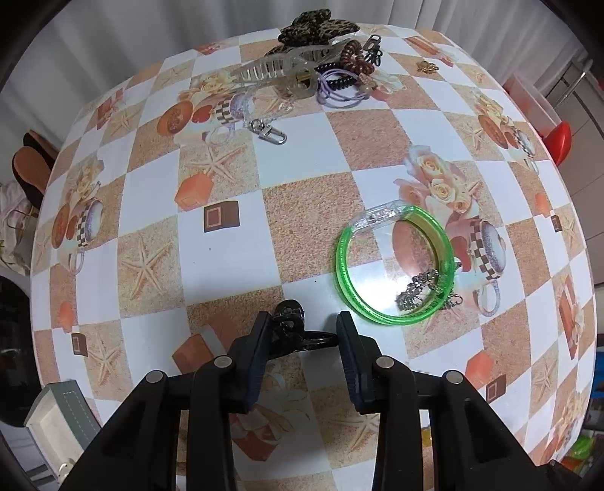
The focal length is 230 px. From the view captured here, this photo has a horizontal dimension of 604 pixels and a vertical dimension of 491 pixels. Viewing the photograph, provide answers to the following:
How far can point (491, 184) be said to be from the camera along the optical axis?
0.157 meters

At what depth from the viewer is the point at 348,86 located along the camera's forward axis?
0.595 ft

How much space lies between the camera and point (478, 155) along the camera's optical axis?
0.165 meters

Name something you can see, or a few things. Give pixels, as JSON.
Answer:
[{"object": "grey-white box", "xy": [57, 427]}, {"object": "small metal chain", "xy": [413, 301]}, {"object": "green transparent bangle", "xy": [395, 264]}]

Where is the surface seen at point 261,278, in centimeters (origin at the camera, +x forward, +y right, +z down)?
(13.8, -2.6, 1.2)

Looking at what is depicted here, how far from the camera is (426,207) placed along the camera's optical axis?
0.492ft

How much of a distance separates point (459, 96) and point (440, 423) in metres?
0.324

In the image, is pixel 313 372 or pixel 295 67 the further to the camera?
pixel 295 67

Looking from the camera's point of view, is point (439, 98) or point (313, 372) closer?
point (313, 372)

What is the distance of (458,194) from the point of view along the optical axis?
0.153 meters

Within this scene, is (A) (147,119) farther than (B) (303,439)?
Yes

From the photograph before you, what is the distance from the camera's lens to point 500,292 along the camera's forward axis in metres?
0.134

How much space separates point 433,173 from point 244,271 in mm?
160

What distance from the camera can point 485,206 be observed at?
0.151m

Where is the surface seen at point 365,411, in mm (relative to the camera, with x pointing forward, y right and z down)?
(65, 21, 52)

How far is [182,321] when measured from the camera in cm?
13.2

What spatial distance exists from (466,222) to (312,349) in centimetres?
14.6

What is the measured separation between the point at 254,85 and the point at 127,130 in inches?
6.05
